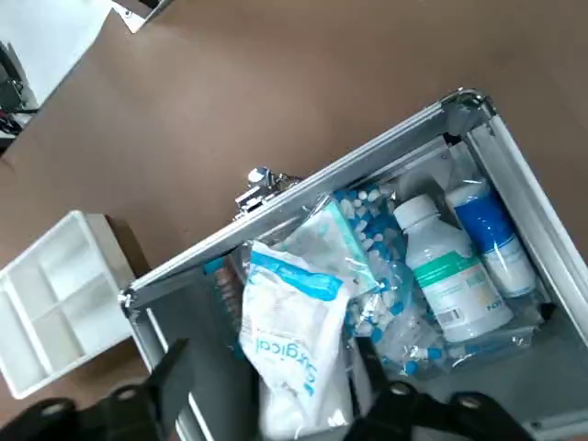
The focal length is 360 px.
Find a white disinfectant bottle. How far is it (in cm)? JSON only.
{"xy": [469, 307], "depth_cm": 22.2}
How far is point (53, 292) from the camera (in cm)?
43.8
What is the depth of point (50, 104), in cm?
41.4
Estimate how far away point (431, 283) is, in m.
0.234
